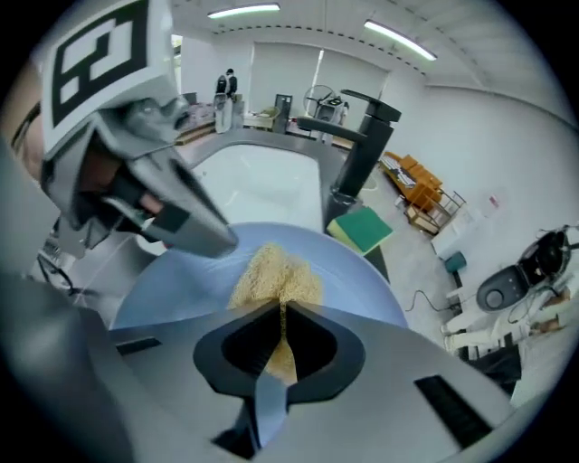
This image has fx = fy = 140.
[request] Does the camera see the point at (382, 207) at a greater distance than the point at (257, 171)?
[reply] Yes.
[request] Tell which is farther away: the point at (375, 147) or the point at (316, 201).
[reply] point at (316, 201)
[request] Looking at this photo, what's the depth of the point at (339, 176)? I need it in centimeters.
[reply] 25.1
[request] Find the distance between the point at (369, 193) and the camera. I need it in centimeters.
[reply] 193.6
